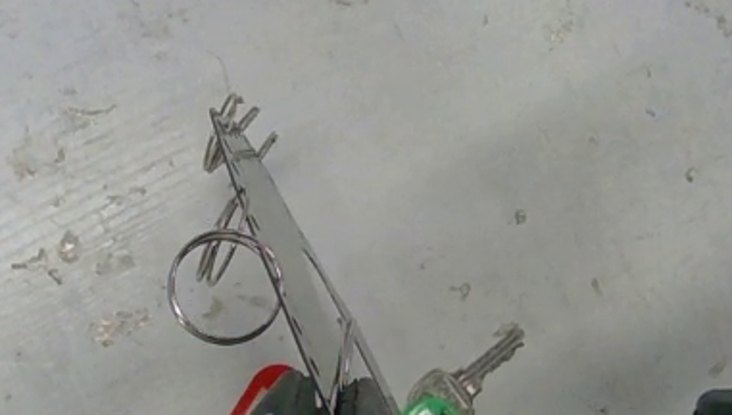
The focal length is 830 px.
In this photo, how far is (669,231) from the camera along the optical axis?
344mm

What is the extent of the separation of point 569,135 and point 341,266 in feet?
0.350

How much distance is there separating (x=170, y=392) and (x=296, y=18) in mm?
146

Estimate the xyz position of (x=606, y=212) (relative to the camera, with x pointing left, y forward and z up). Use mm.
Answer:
(-97, 339, -3)

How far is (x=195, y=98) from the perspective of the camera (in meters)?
0.308

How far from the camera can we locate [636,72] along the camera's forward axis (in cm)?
34.7

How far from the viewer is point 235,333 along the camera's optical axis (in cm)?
30.4

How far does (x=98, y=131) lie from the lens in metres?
0.300

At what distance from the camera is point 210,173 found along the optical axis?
307 mm

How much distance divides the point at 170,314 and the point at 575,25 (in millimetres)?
195

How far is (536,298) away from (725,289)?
85mm

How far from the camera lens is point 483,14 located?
0.334 m

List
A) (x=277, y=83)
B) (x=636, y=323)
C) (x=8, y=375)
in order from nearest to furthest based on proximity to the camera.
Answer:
(x=8, y=375), (x=277, y=83), (x=636, y=323)

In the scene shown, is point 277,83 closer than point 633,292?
Yes

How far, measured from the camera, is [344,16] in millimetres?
322

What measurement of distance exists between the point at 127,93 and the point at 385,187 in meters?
0.100

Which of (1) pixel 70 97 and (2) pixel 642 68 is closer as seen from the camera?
(1) pixel 70 97

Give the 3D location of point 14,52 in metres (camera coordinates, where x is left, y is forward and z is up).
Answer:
(0.123, 0.296, 0.053)

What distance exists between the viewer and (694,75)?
0.352m

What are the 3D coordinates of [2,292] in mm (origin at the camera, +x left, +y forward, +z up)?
(127, 288, -30)

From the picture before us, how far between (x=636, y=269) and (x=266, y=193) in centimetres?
15.4

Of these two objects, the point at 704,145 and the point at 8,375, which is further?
the point at 704,145

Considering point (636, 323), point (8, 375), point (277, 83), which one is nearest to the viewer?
point (8, 375)
